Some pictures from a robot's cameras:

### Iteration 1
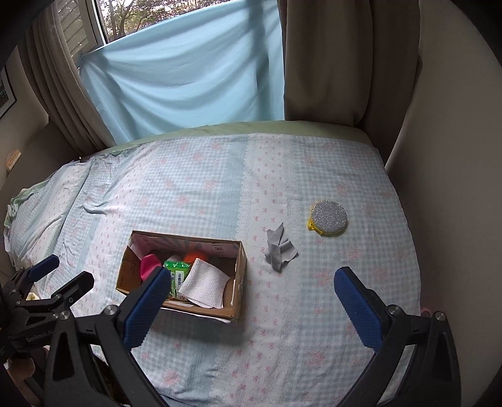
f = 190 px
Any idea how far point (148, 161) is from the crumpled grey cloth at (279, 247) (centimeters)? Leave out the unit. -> 70.9
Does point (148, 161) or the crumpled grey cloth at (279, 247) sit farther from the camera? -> point (148, 161)
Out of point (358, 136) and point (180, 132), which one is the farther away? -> point (180, 132)

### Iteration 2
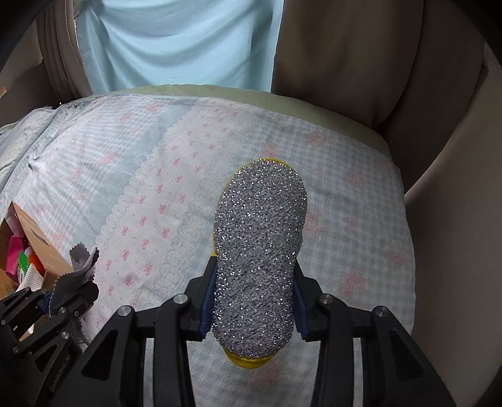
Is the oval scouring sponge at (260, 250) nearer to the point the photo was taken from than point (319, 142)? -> Yes.
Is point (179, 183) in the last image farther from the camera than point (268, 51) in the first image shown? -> No.
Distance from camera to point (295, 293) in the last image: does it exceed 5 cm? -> Yes.
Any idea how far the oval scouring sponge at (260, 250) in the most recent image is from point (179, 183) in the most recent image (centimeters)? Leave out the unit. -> 25.8
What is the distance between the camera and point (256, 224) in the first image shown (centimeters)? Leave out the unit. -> 55.3
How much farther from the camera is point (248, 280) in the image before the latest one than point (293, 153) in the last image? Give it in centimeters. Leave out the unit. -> 11.8
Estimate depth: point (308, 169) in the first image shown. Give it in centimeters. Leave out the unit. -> 63.1
